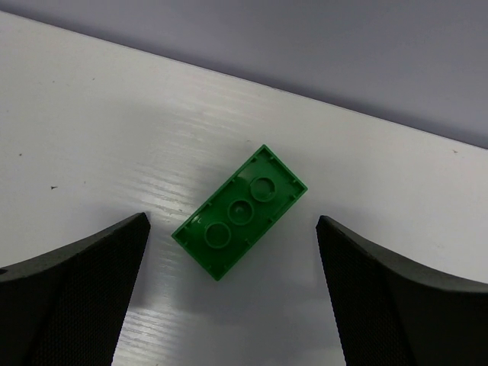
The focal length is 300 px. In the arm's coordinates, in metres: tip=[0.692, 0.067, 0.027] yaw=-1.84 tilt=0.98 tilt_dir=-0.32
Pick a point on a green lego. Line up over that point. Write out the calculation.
Green lego: pixel (260, 192)
Where the gripper would land: (231, 220)
Gap right in the picture ≈ 0.015 m
Gap up in the picture ≈ 0.014 m
Picture right, in the arm's axes = (cos(yaw), sin(yaw)) = (cos(-1.84), sin(-1.84)) = (-0.266, -0.964)
Picture up, in the arm's axes = (-sin(yaw), cos(yaw)) = (0.964, -0.266)
Move = gap right * picture right + gap up * picture up = 0.015 * (-0.266, -0.964) + 0.014 * (0.964, -0.266) = (0.010, -0.018) m
Goal = tip + move = (0.692, 0.067) + (0.010, -0.018) = (0.702, 0.049) m
Length of the move = sqrt(0.010^2 + (-0.018)^2) = 0.021 m
Already lined up (within 0.02 m)? 0.021 >= 0.02, so no
